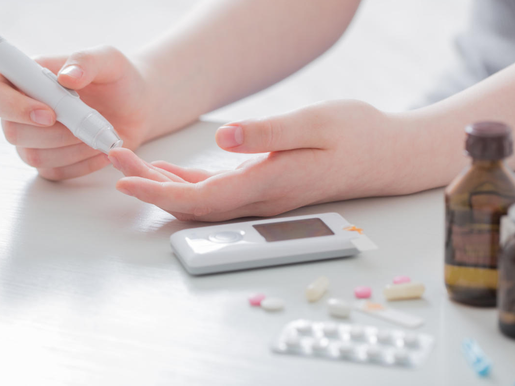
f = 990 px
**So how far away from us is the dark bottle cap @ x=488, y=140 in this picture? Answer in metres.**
0.437 metres

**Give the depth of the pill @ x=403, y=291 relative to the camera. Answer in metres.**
0.486 metres

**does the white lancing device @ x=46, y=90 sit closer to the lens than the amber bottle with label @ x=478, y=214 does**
No

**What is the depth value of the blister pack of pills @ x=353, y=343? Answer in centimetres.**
44.7 centimetres

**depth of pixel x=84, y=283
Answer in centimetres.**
51.6 centimetres

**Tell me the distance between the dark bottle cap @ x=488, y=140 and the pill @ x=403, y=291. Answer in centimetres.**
9.2 centimetres

